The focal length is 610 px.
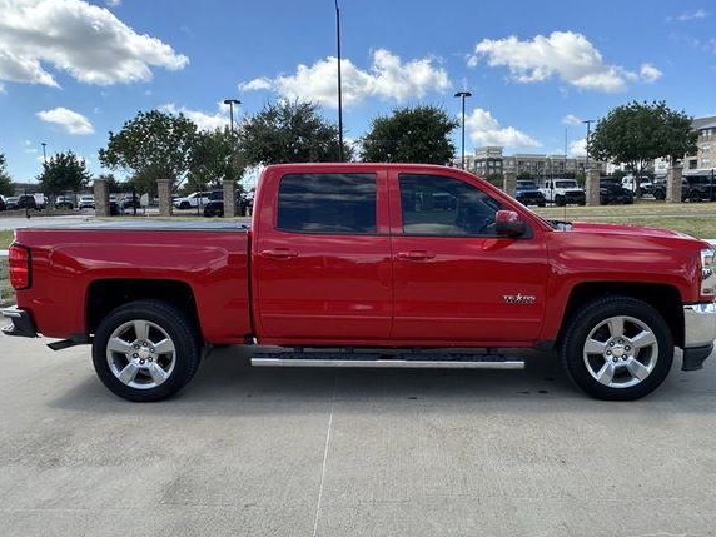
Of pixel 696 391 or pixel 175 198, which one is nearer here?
pixel 696 391

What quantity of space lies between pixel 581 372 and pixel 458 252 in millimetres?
1374

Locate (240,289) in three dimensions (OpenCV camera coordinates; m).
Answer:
(-0.92, 0.17, 4.81)

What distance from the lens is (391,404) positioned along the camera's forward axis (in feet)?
15.9

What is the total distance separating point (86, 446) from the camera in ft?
13.7

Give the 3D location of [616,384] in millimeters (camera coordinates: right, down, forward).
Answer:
(2061, 928, 4814)

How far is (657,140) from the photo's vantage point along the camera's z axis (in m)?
55.3

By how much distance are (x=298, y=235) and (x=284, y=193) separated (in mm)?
399

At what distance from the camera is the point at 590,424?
4.40 metres

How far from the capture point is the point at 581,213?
26.4 meters

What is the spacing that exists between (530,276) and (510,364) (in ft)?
2.34

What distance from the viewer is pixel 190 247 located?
4.80m

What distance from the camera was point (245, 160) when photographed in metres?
35.5

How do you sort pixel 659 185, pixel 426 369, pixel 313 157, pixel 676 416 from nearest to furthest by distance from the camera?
1. pixel 676 416
2. pixel 426 369
3. pixel 313 157
4. pixel 659 185

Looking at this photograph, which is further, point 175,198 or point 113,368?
point 175,198

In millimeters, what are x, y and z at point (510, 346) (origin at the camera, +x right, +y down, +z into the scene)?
(1231, 628, 4893)

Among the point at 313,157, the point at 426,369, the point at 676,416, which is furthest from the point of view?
the point at 313,157

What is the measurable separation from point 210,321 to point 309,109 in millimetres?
32232

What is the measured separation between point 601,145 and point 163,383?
6102cm

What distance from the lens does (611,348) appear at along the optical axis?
4786mm

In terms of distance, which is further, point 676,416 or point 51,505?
point 676,416

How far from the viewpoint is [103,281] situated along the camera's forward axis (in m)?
4.96

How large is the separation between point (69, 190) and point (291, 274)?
201 feet
